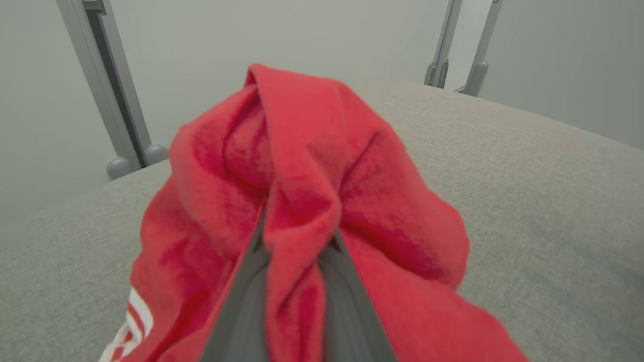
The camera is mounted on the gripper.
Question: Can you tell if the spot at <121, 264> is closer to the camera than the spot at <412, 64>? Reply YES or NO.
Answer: YES.

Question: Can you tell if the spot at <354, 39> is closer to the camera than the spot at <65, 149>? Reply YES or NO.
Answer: NO.

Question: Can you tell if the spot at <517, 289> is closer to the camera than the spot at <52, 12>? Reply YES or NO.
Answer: YES.

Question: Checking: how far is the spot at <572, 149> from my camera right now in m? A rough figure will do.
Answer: 0.36

